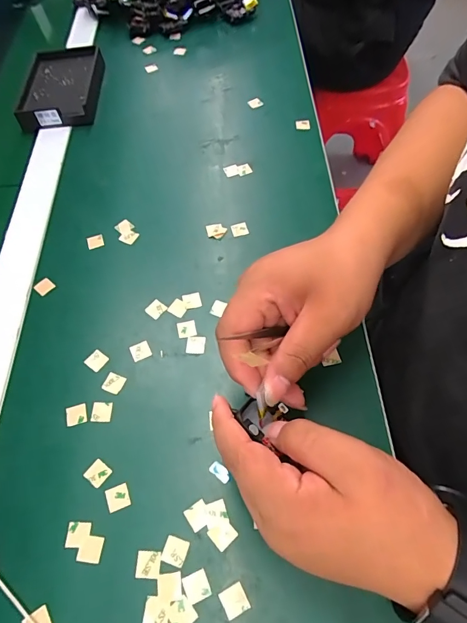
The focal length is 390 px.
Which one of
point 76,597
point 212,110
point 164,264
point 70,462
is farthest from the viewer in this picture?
point 212,110

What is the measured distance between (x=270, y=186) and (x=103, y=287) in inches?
7.98

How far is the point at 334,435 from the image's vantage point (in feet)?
0.683

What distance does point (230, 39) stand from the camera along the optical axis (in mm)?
599

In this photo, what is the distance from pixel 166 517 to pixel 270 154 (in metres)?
0.378

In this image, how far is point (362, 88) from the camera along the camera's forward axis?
40.23 inches

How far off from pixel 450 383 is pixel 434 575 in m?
0.126

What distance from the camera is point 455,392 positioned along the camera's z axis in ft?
0.863

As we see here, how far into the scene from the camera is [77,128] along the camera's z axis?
0.490 m

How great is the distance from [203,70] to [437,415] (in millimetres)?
524

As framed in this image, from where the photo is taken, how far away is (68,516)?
26.0 centimetres

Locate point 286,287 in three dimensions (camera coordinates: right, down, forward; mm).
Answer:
(31, -14, 235)

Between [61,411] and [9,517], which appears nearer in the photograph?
[9,517]

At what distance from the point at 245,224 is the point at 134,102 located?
25.4 centimetres

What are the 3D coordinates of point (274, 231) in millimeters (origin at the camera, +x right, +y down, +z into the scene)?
(40, -77, 387)

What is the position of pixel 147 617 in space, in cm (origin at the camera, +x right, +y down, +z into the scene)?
(-5.3, 18.9, 22.8)

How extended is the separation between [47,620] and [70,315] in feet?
0.735

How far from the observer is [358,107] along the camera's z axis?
106.1 cm

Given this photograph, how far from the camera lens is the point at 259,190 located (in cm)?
42.0

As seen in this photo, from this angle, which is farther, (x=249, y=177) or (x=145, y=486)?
(x=249, y=177)

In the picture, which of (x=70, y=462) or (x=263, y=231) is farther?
(x=263, y=231)

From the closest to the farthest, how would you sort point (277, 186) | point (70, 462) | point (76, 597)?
point (76, 597)
point (70, 462)
point (277, 186)

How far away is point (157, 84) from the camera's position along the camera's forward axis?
53.4 centimetres
